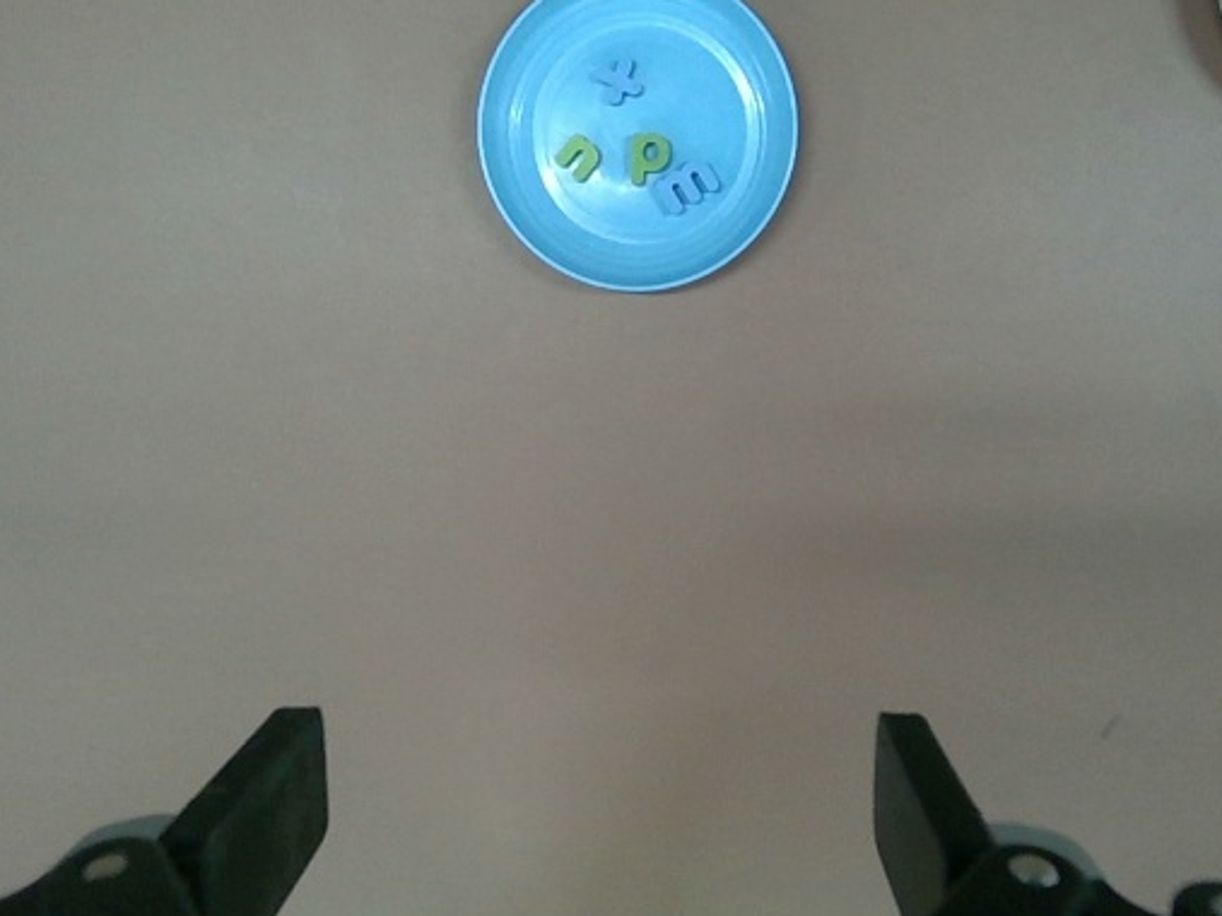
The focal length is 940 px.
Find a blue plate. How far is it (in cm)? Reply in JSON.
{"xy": [637, 100], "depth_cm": 59.4}
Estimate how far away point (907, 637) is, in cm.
64.7
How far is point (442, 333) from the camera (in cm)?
62.1
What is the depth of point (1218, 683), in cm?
64.9
